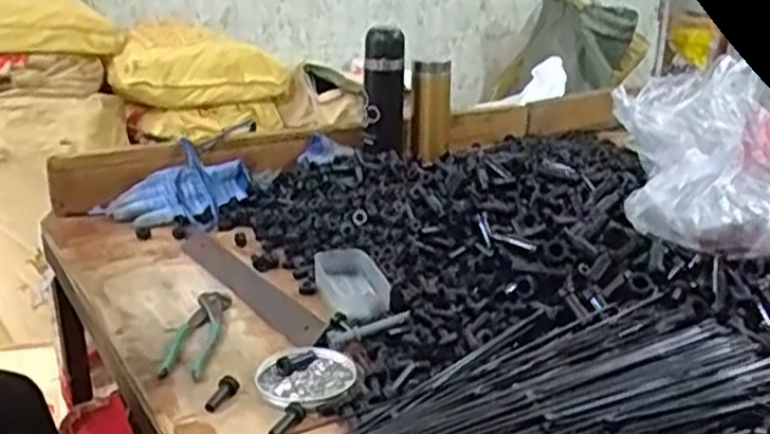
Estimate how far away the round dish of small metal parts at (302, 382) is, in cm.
75.0
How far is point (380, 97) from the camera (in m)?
1.250
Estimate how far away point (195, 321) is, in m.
0.812
